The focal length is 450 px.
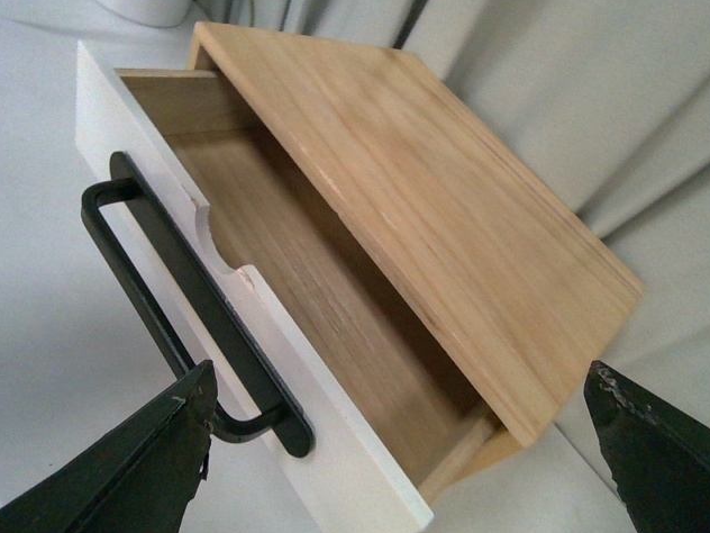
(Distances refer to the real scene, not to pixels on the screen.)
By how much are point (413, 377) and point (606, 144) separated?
10.85 inches

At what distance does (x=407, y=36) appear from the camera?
20.19 inches

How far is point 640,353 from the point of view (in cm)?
43.6

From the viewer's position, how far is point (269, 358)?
0.216 metres

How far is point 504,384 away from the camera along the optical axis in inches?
8.98

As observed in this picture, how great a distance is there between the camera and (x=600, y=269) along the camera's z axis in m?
0.382

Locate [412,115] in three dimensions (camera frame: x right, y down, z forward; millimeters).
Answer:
(52, -135, 400)

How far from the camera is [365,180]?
0.290 m

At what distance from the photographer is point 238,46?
32.2cm

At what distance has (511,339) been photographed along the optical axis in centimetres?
25.6

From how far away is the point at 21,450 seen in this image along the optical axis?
0.292 m

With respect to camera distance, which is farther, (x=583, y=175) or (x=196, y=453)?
(x=583, y=175)

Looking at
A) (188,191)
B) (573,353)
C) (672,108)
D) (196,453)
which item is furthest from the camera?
(672,108)

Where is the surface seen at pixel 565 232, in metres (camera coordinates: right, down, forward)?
(0.187, -0.030, 0.396)

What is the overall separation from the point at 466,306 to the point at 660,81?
269 millimetres

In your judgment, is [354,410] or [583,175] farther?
[583,175]

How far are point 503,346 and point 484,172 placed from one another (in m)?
0.196

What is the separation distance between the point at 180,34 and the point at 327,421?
2.379 ft

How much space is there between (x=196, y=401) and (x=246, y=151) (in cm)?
32.9

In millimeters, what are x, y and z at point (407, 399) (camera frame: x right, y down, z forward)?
(34, 88, 293)

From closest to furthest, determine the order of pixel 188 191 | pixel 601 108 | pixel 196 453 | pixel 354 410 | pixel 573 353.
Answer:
pixel 196 453 < pixel 354 410 < pixel 188 191 < pixel 573 353 < pixel 601 108

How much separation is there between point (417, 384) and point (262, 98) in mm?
217

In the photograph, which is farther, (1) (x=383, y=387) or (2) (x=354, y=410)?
(1) (x=383, y=387)
